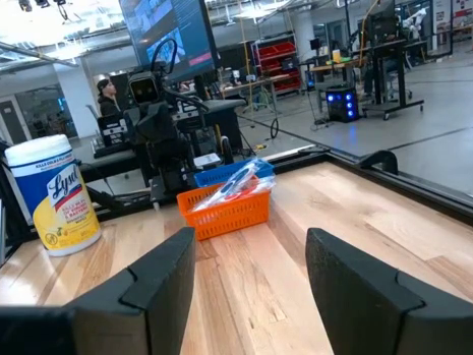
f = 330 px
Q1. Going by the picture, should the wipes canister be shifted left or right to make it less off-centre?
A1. right

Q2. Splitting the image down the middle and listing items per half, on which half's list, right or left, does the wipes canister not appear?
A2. right

